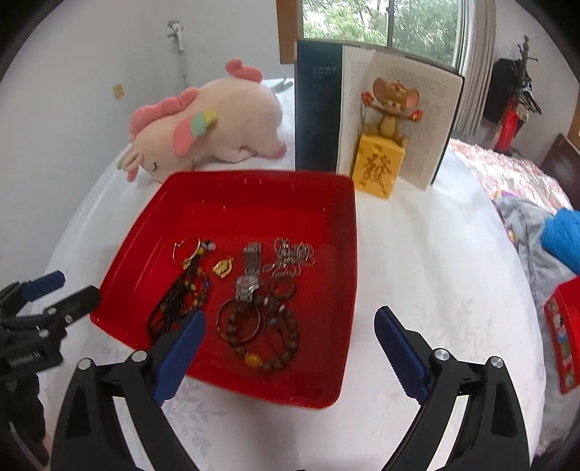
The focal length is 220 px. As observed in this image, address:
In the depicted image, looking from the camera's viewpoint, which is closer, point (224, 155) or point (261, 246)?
point (261, 246)

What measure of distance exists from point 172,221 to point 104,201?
27.6 centimetres

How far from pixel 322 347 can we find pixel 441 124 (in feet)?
1.047

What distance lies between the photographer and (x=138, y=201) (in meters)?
0.350

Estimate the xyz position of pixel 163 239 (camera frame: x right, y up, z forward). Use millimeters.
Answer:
(-178, 10, 279)

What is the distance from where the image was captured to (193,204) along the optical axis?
1.049 ft

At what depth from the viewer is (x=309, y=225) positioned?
28.5cm

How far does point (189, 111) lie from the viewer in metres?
0.282

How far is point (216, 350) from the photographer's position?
19.9 centimetres

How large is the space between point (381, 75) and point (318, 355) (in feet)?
1.125

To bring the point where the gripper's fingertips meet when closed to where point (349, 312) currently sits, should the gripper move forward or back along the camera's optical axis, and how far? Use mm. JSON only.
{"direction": "forward", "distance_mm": 23}

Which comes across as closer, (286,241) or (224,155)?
(286,241)

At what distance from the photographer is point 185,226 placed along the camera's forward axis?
0.301m

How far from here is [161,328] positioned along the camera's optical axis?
207mm

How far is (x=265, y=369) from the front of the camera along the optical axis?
180mm

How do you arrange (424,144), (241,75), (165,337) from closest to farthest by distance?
(165,337) < (424,144) < (241,75)

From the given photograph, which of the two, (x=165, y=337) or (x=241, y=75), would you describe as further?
(x=241, y=75)

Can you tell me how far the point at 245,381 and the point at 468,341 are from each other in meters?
0.244

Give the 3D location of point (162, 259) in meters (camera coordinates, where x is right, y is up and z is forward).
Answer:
(-0.173, -0.018, 0.267)

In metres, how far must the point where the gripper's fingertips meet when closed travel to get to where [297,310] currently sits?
0.096

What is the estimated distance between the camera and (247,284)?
223mm

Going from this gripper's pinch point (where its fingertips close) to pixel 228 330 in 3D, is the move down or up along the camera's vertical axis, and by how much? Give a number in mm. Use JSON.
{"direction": "down", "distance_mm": 44}

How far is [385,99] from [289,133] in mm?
253

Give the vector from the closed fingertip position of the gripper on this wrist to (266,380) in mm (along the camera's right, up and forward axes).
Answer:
(-23, -88, 51)

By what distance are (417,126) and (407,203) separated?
120 millimetres

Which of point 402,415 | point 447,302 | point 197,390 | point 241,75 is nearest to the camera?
point 402,415

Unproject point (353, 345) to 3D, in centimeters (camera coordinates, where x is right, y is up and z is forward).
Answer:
(6.2, -9.5, 19.5)
